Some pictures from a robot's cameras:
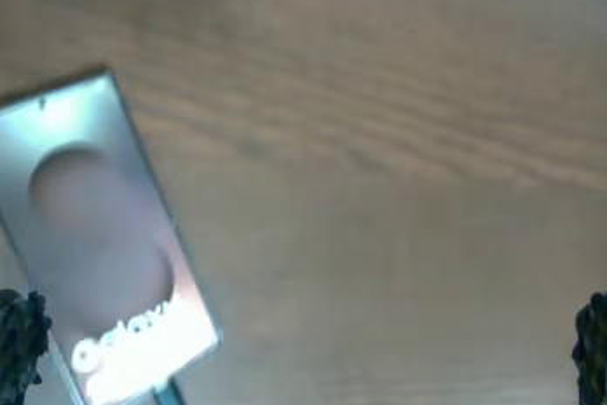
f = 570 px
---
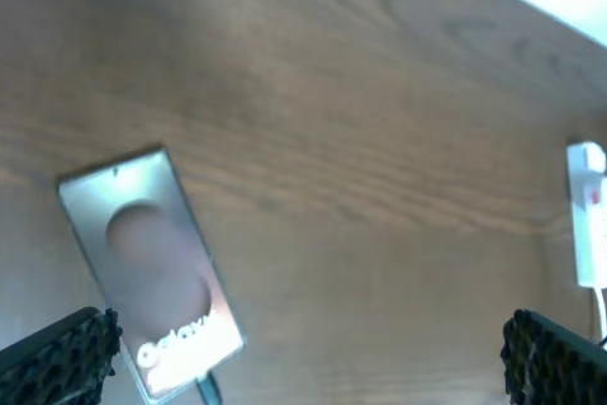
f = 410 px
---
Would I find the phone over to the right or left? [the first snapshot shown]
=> Left.
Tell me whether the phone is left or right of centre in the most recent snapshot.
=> Left.
